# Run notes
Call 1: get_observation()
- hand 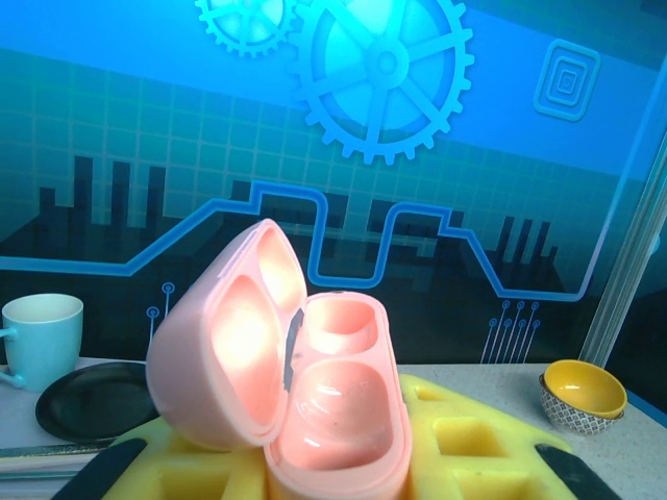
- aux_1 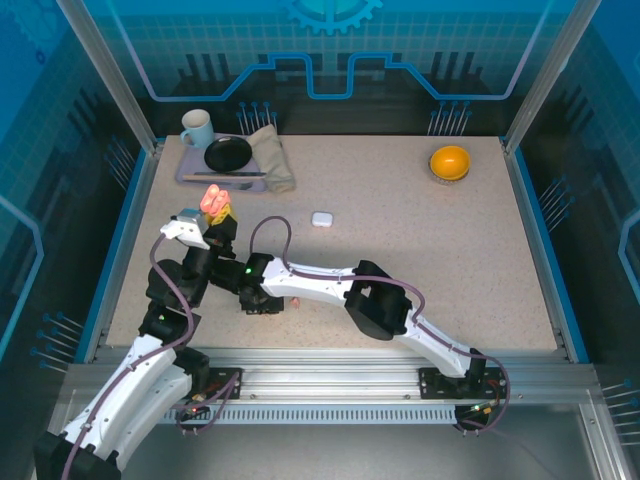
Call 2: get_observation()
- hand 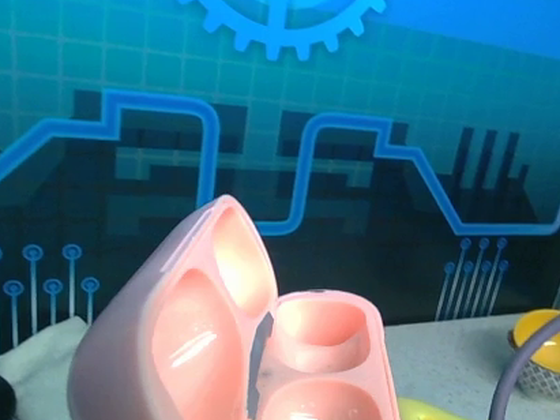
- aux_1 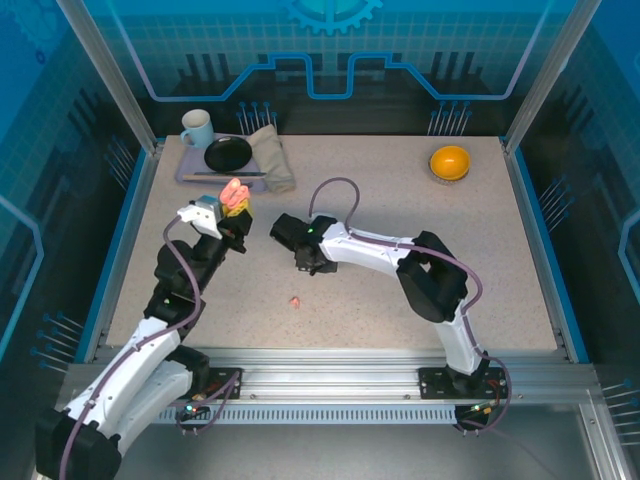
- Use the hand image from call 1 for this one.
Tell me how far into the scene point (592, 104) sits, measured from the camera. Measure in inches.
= 28.0
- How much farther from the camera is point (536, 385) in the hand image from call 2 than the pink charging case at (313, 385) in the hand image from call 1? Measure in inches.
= 21.1
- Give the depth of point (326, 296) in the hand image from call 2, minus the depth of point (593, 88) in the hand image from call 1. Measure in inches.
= -23.7
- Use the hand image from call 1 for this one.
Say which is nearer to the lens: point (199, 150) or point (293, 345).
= point (293, 345)
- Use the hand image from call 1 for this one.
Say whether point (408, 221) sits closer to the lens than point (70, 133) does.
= No.
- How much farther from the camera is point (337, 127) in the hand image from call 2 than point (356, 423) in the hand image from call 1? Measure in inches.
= 22.4
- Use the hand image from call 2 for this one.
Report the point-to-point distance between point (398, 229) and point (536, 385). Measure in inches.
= 10.2
